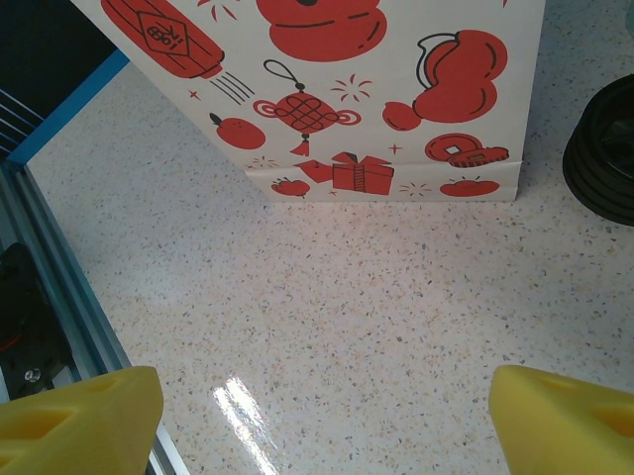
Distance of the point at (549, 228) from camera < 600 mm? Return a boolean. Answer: true
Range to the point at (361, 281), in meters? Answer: 0.311
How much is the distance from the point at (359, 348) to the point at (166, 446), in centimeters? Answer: 17.8
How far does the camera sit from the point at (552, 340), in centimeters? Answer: 24.9
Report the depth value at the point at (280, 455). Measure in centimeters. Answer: 28.0
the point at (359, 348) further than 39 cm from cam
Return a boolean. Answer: false
